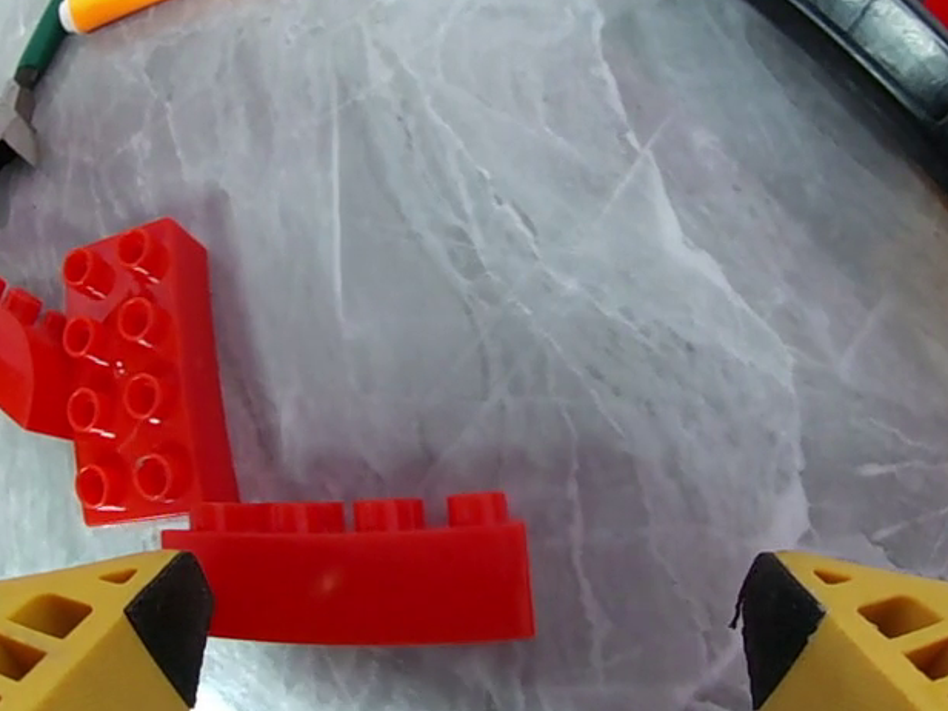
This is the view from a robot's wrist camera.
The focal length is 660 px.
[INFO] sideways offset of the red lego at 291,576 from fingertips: left 31 millimeters
